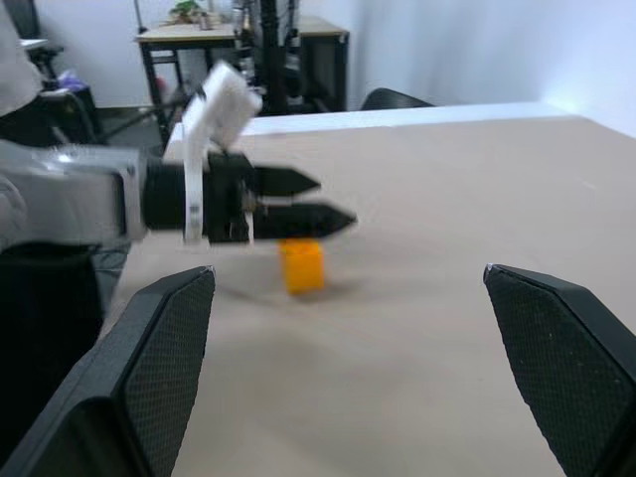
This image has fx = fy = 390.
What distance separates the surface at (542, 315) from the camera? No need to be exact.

8cm

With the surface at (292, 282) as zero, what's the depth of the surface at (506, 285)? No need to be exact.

-22cm

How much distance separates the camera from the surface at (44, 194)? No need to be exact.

23cm

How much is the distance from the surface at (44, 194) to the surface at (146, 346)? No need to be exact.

22cm

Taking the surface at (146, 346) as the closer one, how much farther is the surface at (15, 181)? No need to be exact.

16cm

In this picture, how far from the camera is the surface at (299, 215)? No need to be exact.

28cm

